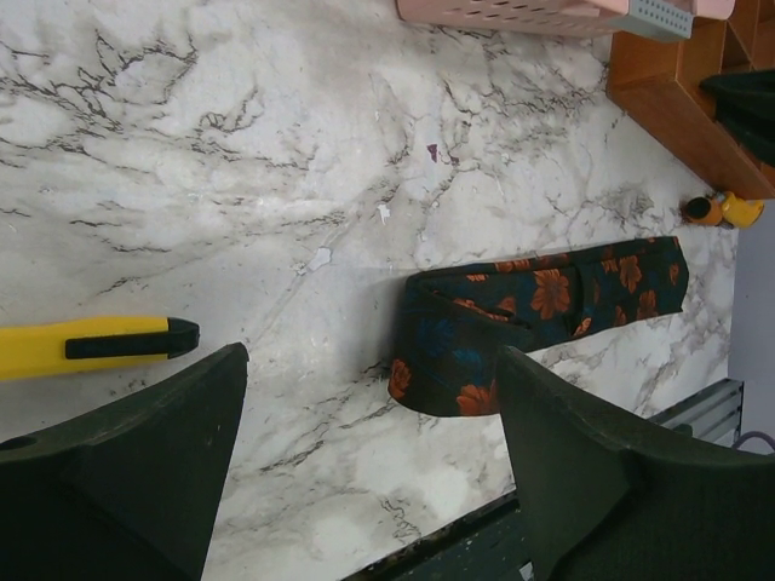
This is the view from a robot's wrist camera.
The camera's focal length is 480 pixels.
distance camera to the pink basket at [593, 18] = 21.7 centimetres
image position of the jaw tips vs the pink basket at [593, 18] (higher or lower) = lower
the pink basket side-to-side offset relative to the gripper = right by 10.1 centimetres
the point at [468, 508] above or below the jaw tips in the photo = below
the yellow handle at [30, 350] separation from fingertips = 9.6 centimetres
